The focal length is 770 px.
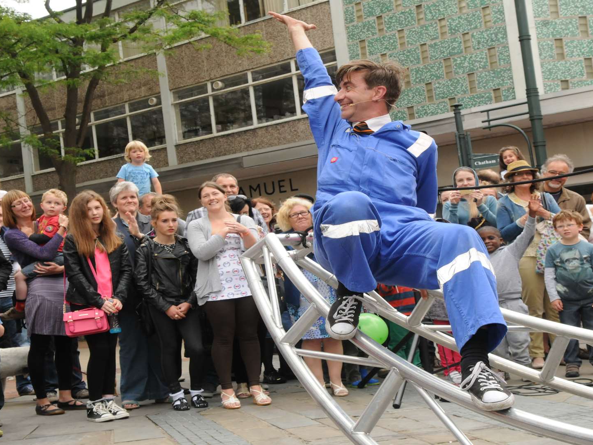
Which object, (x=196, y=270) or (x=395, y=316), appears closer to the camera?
(x=395, y=316)

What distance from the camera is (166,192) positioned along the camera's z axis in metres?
25.9

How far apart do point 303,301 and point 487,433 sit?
107 inches

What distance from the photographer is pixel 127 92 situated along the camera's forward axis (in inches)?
1003

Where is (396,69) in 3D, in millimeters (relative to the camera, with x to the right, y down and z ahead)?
(519, -794, 3975)

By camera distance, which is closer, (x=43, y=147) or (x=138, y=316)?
(x=138, y=316)

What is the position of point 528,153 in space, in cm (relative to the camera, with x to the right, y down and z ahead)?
(606, -180, 1992)

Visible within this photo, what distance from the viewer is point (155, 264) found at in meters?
6.74

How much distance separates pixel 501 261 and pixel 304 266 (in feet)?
10.3

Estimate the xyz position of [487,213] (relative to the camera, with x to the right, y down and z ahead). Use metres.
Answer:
(1.93, -0.09, 7.68)

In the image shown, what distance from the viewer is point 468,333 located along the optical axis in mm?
3044

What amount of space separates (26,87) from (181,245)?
15.1 meters

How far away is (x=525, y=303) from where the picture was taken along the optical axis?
765 cm

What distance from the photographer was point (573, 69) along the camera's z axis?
18574mm

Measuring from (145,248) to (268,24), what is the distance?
664 inches

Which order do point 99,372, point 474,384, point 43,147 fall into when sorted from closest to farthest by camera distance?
point 474,384 < point 99,372 < point 43,147

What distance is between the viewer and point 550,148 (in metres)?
19.3

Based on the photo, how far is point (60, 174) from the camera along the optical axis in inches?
807

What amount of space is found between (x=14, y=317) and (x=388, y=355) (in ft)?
15.4

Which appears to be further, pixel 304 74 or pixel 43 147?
pixel 43 147

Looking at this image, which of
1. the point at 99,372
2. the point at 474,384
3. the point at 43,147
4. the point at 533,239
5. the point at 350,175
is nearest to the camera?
the point at 474,384

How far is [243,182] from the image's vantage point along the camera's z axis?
79.9 ft

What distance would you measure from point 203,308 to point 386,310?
3.03 meters
